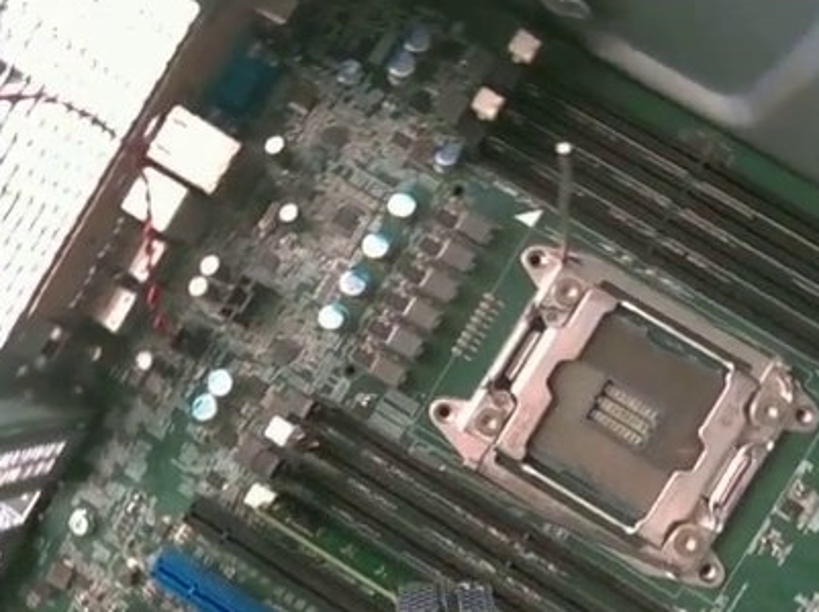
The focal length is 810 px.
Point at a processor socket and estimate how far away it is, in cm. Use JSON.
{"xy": [619, 415], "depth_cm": 24.8}
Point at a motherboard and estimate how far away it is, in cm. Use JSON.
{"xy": [507, 329], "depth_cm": 25.3}
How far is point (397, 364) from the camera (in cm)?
25.0
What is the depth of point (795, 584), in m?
0.244
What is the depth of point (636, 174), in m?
0.249
